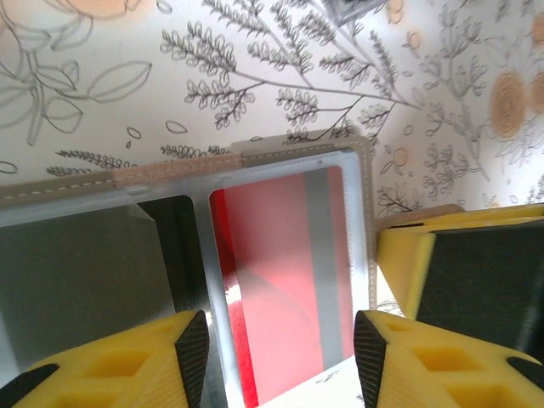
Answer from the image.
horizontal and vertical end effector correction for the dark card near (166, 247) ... 1.4 inches to the left, 0.6 inches up.
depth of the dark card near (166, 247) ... 4.0 inches.
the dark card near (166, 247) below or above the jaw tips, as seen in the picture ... Above.
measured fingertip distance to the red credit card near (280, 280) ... 1.2 inches.
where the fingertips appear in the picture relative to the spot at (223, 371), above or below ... Above.
